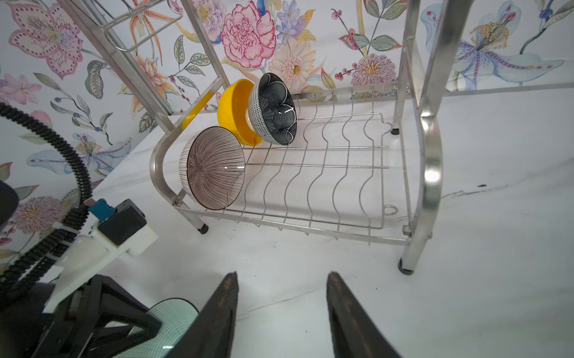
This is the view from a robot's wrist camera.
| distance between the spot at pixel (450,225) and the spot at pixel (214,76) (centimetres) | 64.3 |
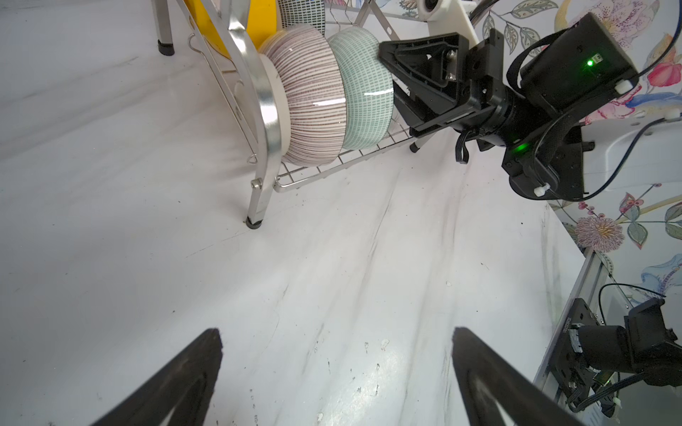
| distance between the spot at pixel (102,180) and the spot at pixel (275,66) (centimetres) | 18.7 |
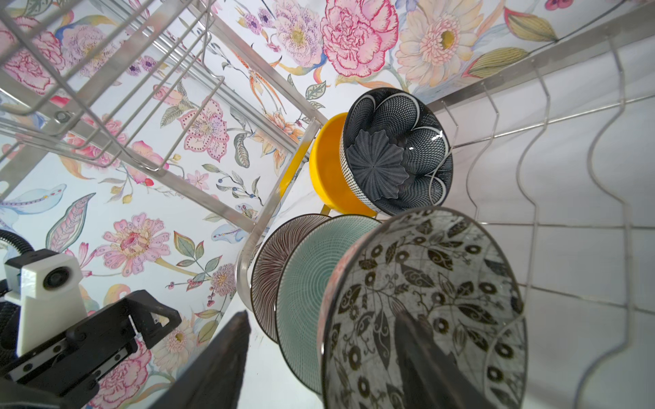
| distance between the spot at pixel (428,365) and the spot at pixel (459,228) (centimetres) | 7.6 |
